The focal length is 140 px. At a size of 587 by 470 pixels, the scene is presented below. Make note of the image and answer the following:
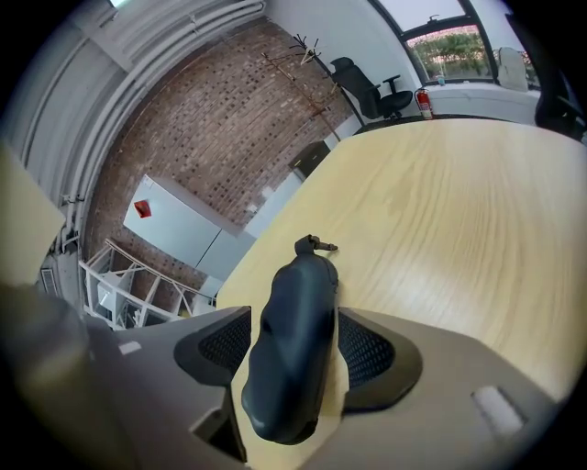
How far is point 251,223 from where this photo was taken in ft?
6.085

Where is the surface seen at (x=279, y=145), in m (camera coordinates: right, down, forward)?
(-0.191, -1.180, 1.581)

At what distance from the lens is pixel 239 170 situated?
1533mm

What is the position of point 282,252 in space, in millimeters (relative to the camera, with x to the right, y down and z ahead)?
(-21, 26, 242)

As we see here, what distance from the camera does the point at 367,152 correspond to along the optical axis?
0.797 ft

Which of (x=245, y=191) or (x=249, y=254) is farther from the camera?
(x=245, y=191)

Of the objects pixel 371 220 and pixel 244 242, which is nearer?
pixel 371 220

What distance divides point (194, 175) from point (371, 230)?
1873 mm

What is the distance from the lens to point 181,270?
1.687 m

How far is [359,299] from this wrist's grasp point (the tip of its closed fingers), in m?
0.066

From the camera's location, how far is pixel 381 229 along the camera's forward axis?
137 mm

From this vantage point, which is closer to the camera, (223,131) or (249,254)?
(249,254)

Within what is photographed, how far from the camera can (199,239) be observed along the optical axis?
3.686 feet

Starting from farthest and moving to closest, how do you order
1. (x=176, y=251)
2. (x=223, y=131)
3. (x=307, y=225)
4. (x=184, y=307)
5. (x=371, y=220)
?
(x=184, y=307) → (x=223, y=131) → (x=176, y=251) → (x=307, y=225) → (x=371, y=220)

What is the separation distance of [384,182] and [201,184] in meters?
1.837

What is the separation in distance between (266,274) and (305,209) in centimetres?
14.5

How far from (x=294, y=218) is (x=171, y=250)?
4.502 ft

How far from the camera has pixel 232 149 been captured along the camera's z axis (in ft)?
4.588

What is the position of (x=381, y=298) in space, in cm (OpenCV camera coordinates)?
(7.3, 5.1, 10.1)

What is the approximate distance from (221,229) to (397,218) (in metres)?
1.310

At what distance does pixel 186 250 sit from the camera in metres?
1.106

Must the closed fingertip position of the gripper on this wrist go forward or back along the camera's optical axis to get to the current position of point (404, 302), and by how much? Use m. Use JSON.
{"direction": "back", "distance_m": 0.020}

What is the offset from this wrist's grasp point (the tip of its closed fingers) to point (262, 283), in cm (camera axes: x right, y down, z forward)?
(-4.7, 2.5, 12.4)

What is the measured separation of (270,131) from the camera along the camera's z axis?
1469 millimetres

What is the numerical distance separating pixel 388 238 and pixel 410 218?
33mm

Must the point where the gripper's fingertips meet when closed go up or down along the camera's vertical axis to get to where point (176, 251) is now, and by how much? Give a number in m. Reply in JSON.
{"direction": "down", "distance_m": 0.077}

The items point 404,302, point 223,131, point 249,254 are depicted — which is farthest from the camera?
point 223,131
